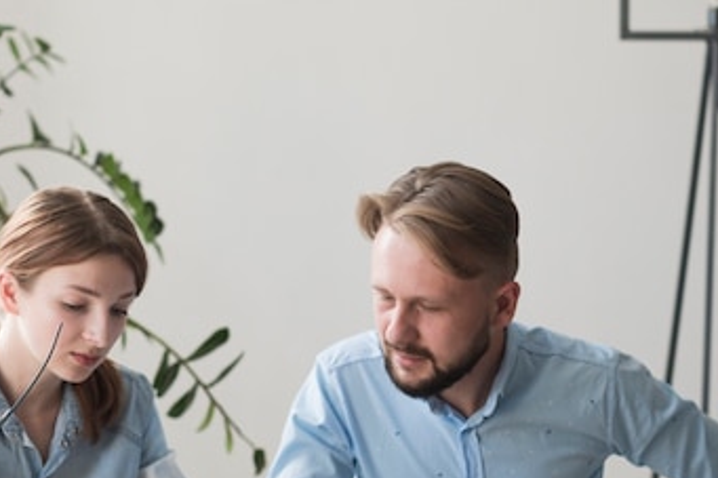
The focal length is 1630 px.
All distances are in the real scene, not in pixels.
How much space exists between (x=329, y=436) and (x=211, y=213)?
171 cm

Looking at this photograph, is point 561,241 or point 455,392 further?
point 561,241

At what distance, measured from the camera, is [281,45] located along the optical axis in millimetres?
3781

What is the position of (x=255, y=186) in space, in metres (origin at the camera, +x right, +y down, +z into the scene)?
(-0.24, -0.12, 3.79)

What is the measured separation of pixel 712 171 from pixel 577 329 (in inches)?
20.8

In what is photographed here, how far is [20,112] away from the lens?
3.75 m

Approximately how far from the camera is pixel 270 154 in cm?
379

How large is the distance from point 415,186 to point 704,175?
75.9 inches

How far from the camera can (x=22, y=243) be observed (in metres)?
1.87

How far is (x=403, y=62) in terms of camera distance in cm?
380

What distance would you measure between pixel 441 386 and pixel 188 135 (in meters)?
1.88

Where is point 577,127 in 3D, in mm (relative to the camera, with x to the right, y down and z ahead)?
(510, -260, 3839)

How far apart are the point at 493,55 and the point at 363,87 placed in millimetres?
312

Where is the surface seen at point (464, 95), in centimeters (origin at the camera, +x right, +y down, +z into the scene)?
(24, -33, 382)

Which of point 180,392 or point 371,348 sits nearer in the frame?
point 371,348

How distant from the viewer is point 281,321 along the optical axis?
3820 millimetres

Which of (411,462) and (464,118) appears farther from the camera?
(464,118)

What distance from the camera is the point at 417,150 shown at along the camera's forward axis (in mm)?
3827

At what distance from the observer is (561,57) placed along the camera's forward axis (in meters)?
3.83

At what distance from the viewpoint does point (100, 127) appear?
12.4 ft

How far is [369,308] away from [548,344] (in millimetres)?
1688
